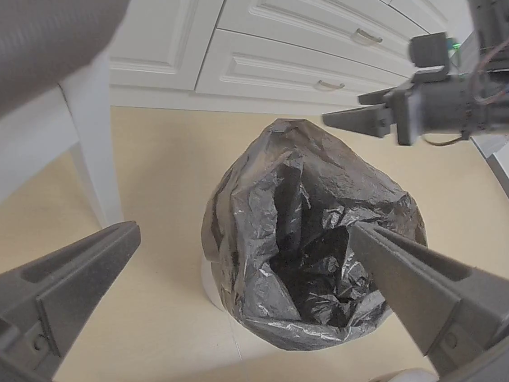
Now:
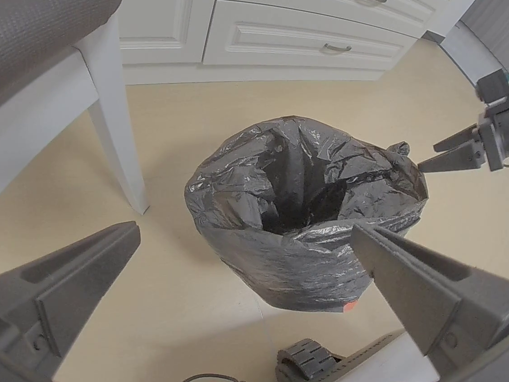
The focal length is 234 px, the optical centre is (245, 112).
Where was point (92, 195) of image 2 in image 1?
[68, 218]
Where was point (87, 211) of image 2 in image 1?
[62, 234]
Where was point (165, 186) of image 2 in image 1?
[146, 216]
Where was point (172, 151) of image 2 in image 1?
[156, 180]
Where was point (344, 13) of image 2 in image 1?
[340, 51]
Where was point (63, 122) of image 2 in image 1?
[42, 155]
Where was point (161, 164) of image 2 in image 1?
[143, 192]
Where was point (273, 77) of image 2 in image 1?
[265, 110]
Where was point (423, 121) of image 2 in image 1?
[411, 160]
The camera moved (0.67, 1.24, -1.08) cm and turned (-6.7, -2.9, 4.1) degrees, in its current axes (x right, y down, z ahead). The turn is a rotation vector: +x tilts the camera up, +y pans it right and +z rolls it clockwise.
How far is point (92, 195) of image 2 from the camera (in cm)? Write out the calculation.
In image 1: (68, 218)
Lens distortion: too large to triangulate
Depth by eye ≈ 39.5 cm
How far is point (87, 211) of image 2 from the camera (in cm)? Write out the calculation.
In image 1: (62, 234)
Lens distortion: too large to triangulate
Depth by eye ≈ 37.4 cm
